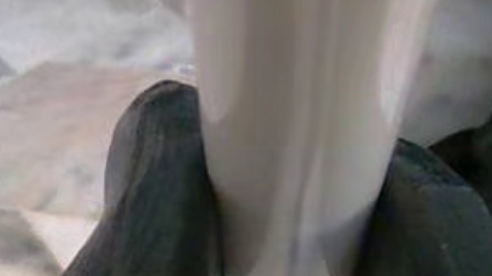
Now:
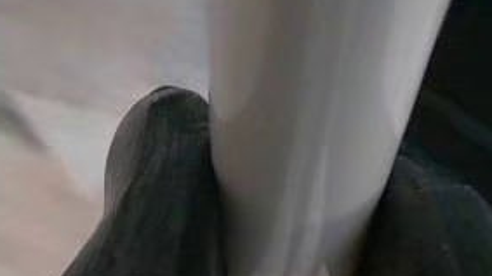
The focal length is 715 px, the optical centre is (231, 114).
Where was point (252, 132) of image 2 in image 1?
moved
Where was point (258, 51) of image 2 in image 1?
moved
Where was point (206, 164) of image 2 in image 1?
on the gripper
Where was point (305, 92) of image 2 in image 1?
moved
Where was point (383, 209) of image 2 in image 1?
on the gripper
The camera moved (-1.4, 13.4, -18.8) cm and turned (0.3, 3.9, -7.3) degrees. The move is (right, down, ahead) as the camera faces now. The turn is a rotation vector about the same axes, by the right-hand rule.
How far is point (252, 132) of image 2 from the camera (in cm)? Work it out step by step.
Same point in image 1: it moved, so can't triangulate
Depth ≈ 7.4 cm
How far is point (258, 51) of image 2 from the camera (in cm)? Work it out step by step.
Same point in image 1: it moved, so can't triangulate
Depth ≈ 6.8 cm
